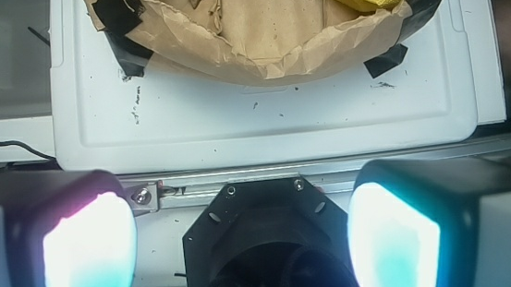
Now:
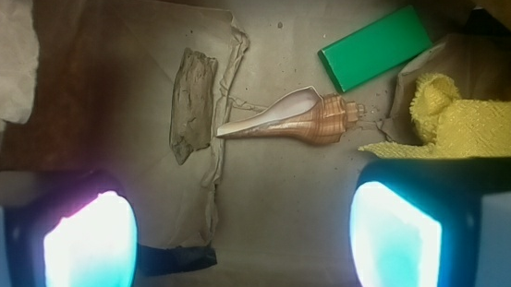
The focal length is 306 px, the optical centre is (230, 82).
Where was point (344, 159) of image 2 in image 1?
out of view
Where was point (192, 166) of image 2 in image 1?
[202, 8]
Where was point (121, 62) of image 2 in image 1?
out of view
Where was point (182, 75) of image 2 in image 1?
out of view
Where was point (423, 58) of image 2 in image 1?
out of view
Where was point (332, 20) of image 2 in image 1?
out of view
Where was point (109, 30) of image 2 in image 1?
out of view
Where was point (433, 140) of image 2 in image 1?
out of view
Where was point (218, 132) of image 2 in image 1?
out of view
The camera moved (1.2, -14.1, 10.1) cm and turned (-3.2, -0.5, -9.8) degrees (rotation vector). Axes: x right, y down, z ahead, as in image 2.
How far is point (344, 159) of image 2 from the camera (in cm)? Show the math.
In image 1: out of view, so can't triangulate
Estimated depth ≈ 18.9 cm
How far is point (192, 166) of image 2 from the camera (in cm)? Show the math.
In image 1: (202, 8)
Lens distortion: small
Corrected for the turn = (202, 8) rotated by (3.2, 0.5, 9.8) degrees = (219, -14)
Parallax in y = -14 - 166 = -180 px
Pixels from centre = -14 - 82 = -96 px
Depth = (focal length × move down - pixels from centre × move ahead) / parallax = (306 × (-14.1) - (-96) × 10.1) / (-180) = (-4314.6 - (-969.6)) / (-180) = -3345 / (-180) = 18.6 cm
